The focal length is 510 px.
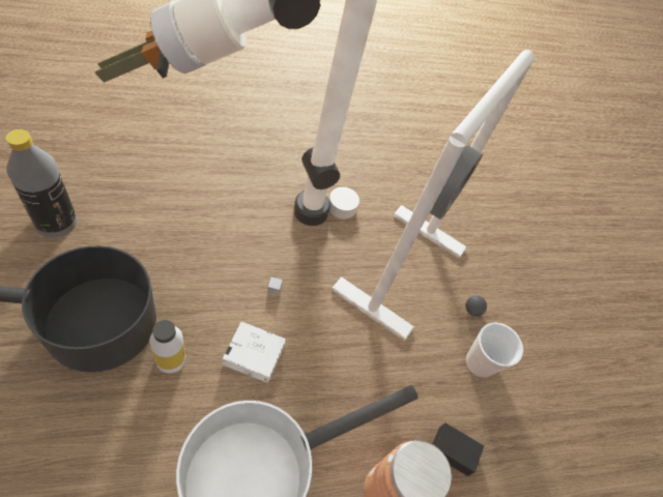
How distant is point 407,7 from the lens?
1524 millimetres

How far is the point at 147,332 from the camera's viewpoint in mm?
804

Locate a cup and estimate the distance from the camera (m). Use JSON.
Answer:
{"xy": [496, 347], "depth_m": 0.893}

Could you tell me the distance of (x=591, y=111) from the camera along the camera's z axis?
54.91 inches

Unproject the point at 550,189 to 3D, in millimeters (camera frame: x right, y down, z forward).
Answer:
(518, -138, 1188)

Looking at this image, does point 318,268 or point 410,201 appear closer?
point 318,268

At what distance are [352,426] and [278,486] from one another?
0.147m

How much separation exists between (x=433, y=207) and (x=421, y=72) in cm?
78.3

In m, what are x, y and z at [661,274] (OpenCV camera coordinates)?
(0.727, 0.058, 1.098)

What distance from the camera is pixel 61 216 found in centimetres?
87.4

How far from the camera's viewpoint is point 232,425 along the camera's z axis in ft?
2.538

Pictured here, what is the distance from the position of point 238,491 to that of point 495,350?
484 mm

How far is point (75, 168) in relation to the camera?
992 mm

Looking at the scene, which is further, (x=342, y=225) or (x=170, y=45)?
(x=342, y=225)

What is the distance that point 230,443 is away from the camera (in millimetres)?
759

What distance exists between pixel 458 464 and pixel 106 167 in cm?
82.9

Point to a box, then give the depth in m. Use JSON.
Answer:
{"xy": [458, 448], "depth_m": 0.781}

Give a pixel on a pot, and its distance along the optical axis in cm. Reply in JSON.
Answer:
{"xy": [76, 305], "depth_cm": 83.7}

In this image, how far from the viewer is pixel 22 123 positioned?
3.381 ft
